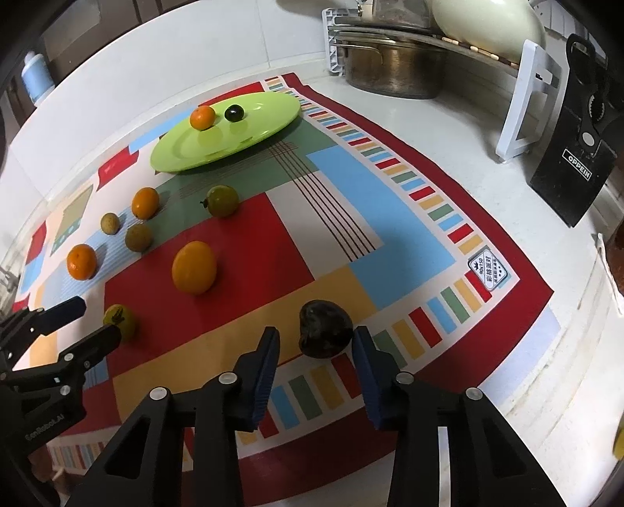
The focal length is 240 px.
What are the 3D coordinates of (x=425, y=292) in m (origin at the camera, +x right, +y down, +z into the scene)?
(0.070, 0.016, 0.142)

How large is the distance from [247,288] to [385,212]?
0.118 metres

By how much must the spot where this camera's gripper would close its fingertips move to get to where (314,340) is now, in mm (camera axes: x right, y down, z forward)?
(-2, -1, -14)

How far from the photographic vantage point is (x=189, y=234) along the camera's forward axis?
18.8cm

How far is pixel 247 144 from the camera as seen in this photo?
21.7cm

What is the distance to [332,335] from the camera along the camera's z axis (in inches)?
4.49

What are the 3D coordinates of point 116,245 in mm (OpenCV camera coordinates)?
(-221, -26, 198)

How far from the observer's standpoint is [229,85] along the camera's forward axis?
0.340 m

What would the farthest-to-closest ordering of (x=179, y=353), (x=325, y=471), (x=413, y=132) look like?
(x=413, y=132) > (x=179, y=353) > (x=325, y=471)

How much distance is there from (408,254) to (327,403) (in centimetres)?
10.9

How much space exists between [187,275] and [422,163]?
0.231 metres

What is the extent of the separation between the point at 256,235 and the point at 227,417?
0.138 metres

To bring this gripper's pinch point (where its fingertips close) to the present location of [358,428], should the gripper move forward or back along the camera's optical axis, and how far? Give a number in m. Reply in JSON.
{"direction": "back", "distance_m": 0.023}

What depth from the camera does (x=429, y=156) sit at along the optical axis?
216 mm

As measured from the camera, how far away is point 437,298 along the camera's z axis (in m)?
0.139

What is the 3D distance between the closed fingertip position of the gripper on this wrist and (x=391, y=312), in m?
0.047

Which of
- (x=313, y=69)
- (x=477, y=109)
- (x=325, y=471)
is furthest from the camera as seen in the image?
(x=313, y=69)

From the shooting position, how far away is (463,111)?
0.292 metres

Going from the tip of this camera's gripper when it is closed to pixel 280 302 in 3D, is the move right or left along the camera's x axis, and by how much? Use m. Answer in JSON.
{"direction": "left", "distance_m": 0.023}

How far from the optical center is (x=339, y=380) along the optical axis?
0.121 m

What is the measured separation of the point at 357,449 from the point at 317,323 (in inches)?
2.91

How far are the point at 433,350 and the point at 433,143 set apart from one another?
23.3 centimetres

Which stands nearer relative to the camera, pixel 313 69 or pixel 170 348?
pixel 170 348

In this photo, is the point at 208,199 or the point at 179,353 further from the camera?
the point at 208,199

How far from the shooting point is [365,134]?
0.243m

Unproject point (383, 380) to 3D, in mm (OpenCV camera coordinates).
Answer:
(25, 41, 78)

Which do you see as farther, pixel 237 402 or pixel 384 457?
pixel 384 457
